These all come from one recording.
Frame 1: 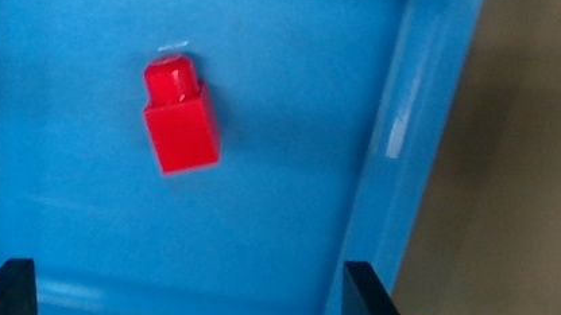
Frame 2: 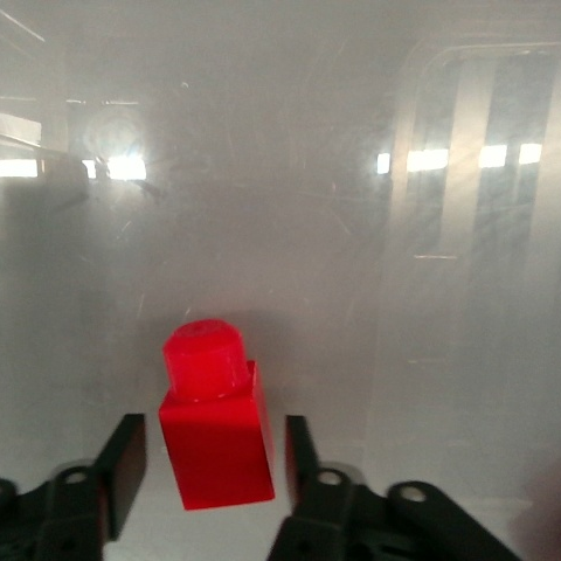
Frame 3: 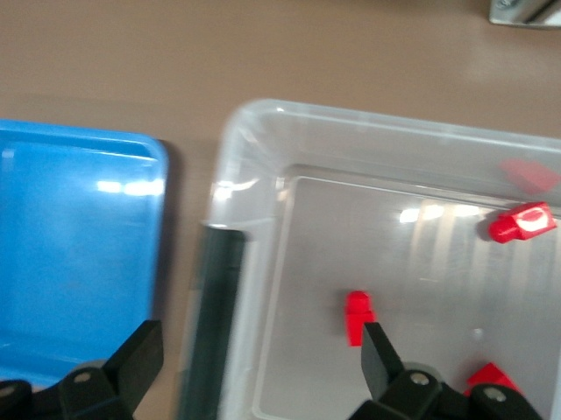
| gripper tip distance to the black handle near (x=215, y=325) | 10.3 centimetres. |
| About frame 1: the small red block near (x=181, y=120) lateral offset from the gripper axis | 1.0 centimetres left. |
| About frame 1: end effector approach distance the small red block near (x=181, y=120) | 10.0 centimetres. |
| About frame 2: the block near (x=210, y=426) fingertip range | 3.4 centimetres. |
